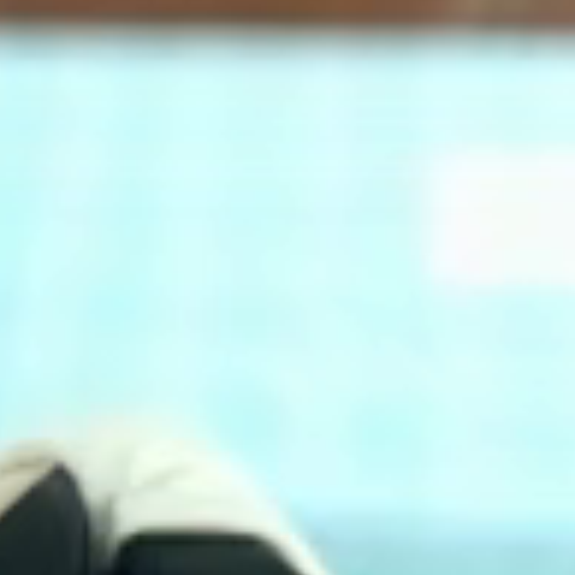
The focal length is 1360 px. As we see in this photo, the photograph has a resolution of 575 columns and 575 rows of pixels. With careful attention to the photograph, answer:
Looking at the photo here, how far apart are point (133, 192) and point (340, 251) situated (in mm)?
133

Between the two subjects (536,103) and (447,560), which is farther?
(536,103)

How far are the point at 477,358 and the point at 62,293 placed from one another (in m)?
0.238

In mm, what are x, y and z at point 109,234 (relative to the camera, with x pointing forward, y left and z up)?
(816, 107, 32)

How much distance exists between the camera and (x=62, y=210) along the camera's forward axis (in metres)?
0.825

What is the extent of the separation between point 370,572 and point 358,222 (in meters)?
0.224

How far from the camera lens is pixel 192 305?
2.585 ft

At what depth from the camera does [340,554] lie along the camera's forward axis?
701 millimetres

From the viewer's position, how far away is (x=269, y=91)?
889 mm

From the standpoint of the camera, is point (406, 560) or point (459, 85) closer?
point (406, 560)

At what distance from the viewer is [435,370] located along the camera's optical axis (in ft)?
2.518

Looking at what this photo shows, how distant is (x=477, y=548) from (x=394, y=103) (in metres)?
0.307

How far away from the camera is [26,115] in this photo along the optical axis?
0.868 metres

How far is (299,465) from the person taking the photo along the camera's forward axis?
0.729 meters

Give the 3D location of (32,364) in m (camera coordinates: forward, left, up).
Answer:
(0.761, 0.144, -0.044)

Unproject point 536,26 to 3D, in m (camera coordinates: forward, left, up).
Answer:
(1.658, -0.292, 0.310)

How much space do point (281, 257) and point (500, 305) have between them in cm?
12.7

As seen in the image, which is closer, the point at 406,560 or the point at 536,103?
the point at 406,560

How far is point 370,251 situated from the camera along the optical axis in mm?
815

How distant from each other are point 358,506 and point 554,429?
115 mm

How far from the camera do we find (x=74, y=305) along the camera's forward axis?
0.785 m
